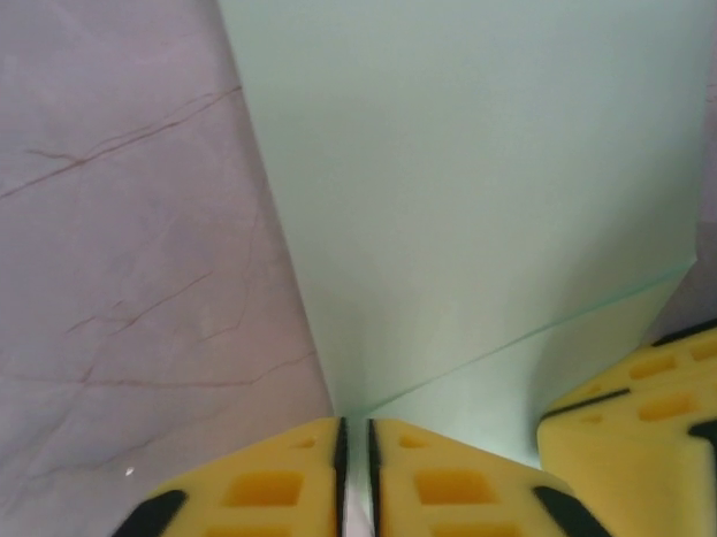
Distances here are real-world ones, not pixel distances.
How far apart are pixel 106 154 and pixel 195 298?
29 mm

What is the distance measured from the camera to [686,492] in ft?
0.242

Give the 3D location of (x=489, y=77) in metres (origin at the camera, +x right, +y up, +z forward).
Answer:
(0.027, 0.039, 0.092)

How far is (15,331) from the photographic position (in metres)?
0.078

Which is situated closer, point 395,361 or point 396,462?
point 396,462

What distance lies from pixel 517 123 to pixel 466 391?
2.38 inches

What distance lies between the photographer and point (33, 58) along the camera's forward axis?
72 millimetres

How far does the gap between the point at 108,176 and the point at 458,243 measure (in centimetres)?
6.9

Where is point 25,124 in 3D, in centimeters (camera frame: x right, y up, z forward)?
(-5.5, 2.4, 7.3)

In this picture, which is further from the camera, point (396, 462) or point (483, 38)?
point (483, 38)

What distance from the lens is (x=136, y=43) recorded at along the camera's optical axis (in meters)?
0.075

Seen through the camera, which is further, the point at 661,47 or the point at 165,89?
the point at 661,47

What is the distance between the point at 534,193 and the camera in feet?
0.327

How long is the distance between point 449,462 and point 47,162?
0.270 ft

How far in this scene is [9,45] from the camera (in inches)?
2.78

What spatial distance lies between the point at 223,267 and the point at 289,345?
0.81 inches

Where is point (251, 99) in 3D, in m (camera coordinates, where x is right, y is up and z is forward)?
(-0.019, 0.031, 0.081)

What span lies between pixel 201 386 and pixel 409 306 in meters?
0.045

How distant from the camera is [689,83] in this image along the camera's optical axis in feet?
0.346

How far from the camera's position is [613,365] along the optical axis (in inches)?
4.50

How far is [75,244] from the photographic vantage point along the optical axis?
7.8 centimetres
